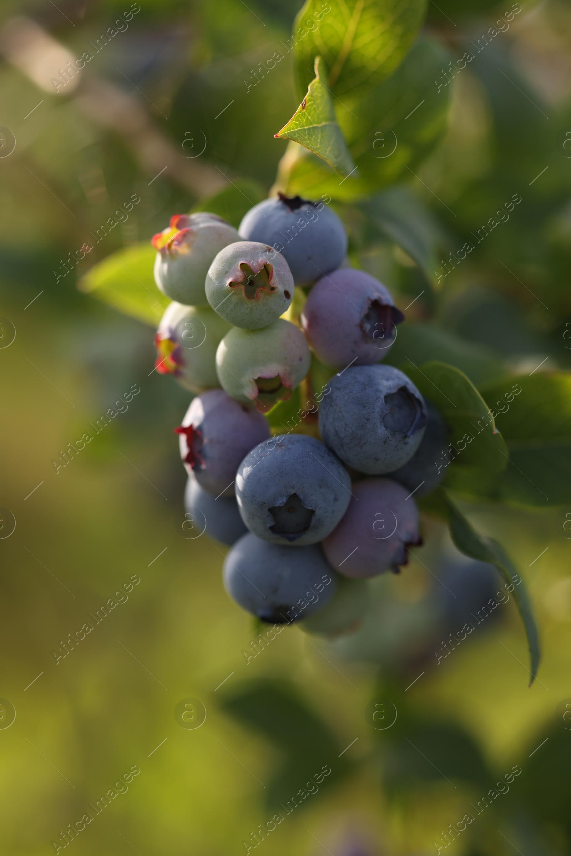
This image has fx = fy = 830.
1. Camera-to-spot at x=557, y=459 range? (in inches) Answer in JSON.
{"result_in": 4.8}
2. The ripe blue blueberry at x=292, y=490 — depth? (in inches) Answer in JSON.
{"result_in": 4.1}
3. Is distance camera to the sunlit leaf at x=489, y=556 smaller than 9.2 inches? Answer in JSON.
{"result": true}
4. Is the unripe green blueberry at x=263, y=363 less than 3 inches from the camera? Answer in JSON.
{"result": false}
5. What distance separates the blueberry cluster from the camera? (in inches) Answer in JSON.
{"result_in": 4.1}
